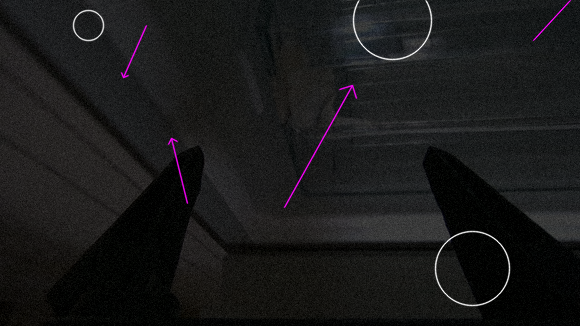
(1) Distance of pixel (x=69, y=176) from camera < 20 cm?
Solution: No
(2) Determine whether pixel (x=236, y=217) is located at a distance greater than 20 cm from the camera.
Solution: Yes
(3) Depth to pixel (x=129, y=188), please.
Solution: 27.1 cm
